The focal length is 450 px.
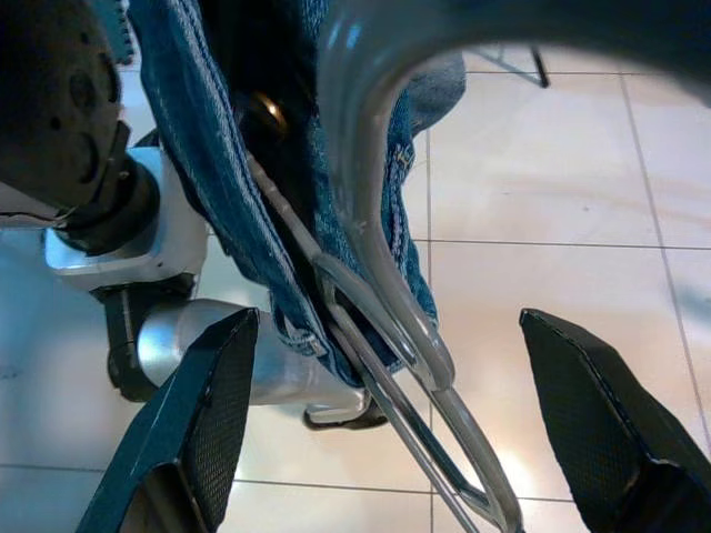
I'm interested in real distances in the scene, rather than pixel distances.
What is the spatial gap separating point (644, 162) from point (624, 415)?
1166 mm

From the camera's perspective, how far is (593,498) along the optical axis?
3.19 inches

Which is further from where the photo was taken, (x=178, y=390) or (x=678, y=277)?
(x=678, y=277)

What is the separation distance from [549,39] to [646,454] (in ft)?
0.274

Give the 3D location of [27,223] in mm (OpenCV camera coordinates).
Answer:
(-172, -19, 239)

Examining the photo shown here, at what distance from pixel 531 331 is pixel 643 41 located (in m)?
0.066

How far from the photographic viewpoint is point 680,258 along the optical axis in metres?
0.947

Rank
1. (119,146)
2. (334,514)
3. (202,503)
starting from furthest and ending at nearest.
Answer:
(334,514), (119,146), (202,503)

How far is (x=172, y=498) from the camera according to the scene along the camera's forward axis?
0.068m

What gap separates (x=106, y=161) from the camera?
0.256m

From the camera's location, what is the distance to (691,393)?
85.3cm

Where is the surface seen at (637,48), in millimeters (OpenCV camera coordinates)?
(59, -44, 93)

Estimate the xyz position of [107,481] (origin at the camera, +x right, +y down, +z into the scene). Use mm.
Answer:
(-37, 33, 67)

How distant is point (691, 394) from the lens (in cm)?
85.2

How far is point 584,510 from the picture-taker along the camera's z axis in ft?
0.279

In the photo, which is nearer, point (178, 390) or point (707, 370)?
point (178, 390)

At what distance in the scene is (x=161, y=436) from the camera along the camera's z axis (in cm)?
7.1

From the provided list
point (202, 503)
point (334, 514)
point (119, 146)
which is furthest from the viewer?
point (334, 514)

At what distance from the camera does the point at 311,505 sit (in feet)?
2.696

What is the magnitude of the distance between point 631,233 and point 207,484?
109.9cm

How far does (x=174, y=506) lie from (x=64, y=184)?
0.204 meters

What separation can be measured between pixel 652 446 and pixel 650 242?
1077 millimetres

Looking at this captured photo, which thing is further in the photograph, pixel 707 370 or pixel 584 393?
pixel 707 370
